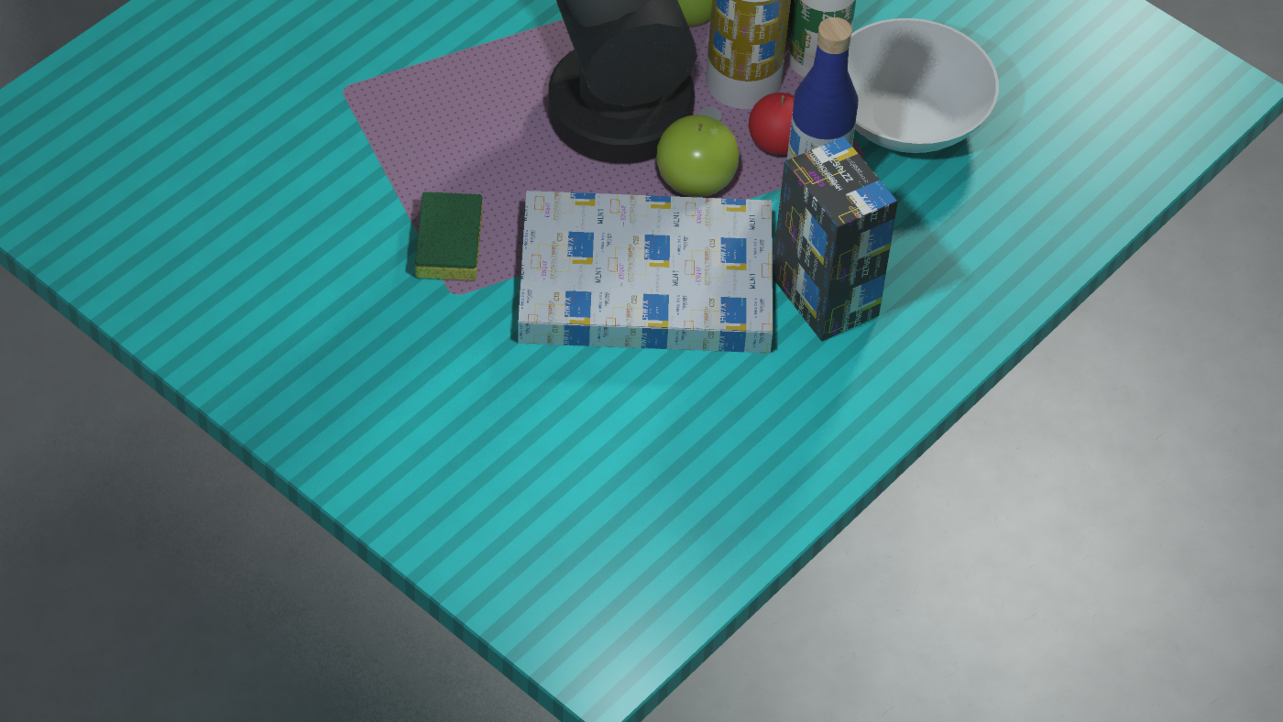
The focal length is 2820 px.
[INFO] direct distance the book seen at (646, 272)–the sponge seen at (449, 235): 0.19 m
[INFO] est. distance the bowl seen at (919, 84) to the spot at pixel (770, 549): 0.58 m
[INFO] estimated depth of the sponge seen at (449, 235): 2.66 m
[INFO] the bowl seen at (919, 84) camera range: 2.82 m
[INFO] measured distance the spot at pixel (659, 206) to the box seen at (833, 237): 0.23 m
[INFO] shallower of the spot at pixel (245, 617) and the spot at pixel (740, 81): the spot at pixel (740, 81)
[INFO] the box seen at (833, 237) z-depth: 2.51 m
